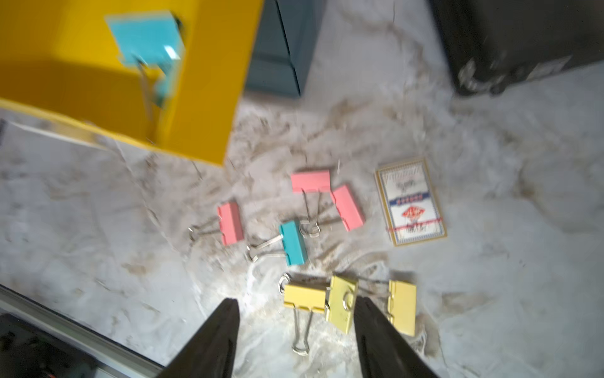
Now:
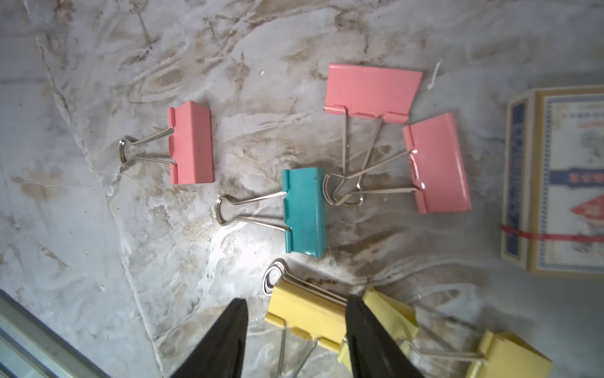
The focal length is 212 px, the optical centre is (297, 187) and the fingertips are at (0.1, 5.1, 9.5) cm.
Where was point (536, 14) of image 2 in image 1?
[372, 135]
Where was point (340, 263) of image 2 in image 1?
[317, 266]
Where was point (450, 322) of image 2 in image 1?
[377, 283]
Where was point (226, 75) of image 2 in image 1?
[242, 184]
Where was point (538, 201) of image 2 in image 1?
[388, 214]
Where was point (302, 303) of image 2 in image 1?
[300, 290]
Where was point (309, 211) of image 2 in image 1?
[295, 242]
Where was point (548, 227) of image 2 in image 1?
[395, 224]
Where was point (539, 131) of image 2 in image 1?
[380, 185]
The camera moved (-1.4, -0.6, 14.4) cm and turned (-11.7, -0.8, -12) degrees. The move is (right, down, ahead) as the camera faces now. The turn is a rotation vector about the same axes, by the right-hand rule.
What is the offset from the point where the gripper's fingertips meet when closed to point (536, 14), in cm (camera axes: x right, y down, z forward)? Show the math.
Match in image 1: (372, 135)
Lens distortion: small
With the camera's turn undone = (372, 135) rotated by (11.7, 0.8, 12) degrees = (395, 105)
Parallax in x = 395 - 536 = -141 px
Pixels from centre = 395 - 297 = 98 px
Depth = (focal length * move right - pixels from centre * move ahead) / parallax = (212 * (-1.4) - 98 * 14.4) / (-141) = (-296.8 - 1411.2) / (-141) = -1708 / (-141) = 12.1 cm
Right of the camera: about 13.7 cm
Down from the camera: about -9.2 cm
From the fingertips = (right, down, depth) - fingertips = (13.7, -9.2, 12.1) - (0.1, 5.1, 9.5) = (13.6, -14.3, 2.6) cm
Between the fingers? no
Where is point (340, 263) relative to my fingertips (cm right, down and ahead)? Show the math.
Match in image 1: (317, 266)
Lens distortion: small, but non-square pixels can throw off triangulation
Depth: about 14.4 cm
Right of the camera: about 2.9 cm
Down from the camera: about 4.8 cm
From the fingertips = (right, down, depth) - fingertips = (2.9, 4.8, 14.4) - (0.1, 5.1, 9.5) = (2.8, -0.3, 4.9) cm
Between the fingers? no
